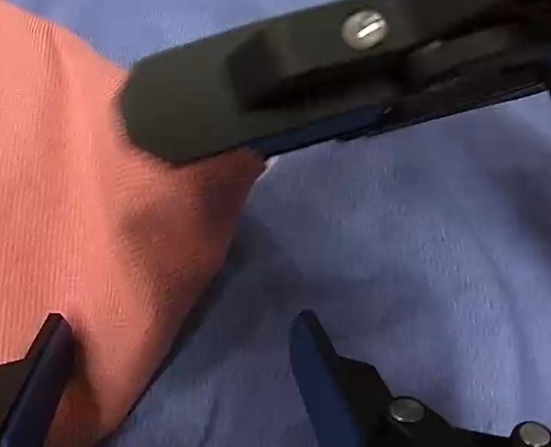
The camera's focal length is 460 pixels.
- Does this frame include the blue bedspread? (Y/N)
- Y
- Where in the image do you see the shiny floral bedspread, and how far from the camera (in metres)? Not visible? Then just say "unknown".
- unknown
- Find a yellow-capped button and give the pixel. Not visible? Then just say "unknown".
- unknown
